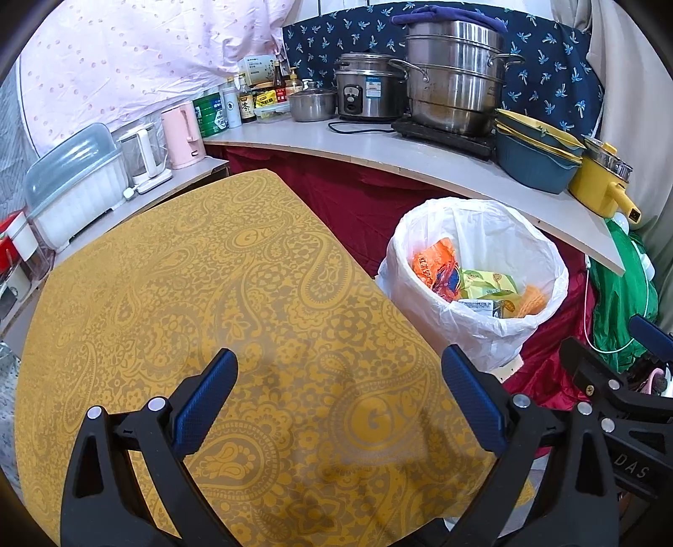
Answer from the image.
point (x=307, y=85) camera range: 40 in
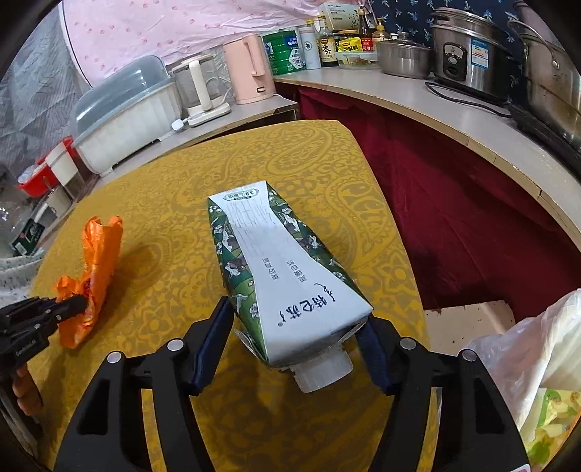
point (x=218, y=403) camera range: 4 in
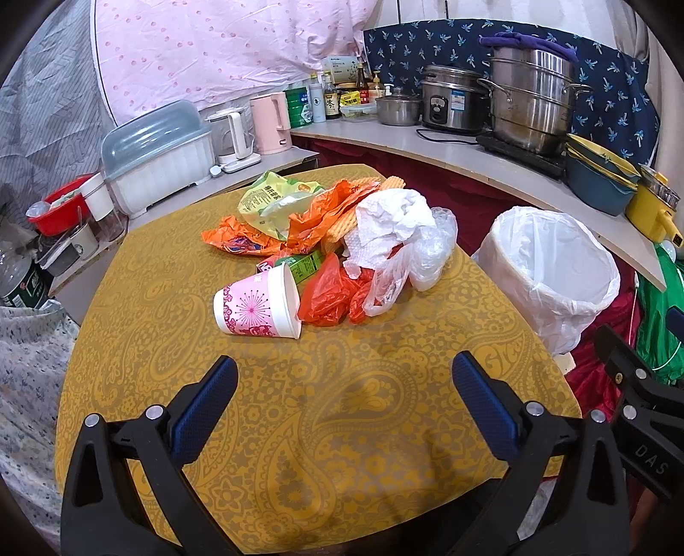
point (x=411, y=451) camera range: 7 in
